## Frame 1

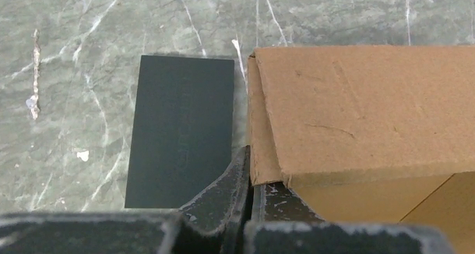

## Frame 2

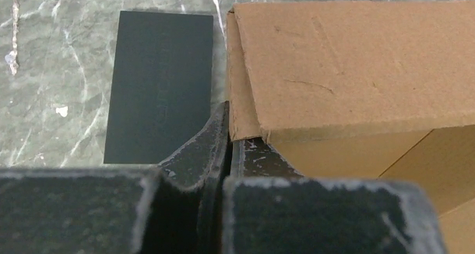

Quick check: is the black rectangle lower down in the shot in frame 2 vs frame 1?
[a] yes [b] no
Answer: b
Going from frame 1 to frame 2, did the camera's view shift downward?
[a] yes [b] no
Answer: a
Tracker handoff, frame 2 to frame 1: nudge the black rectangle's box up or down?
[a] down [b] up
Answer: a
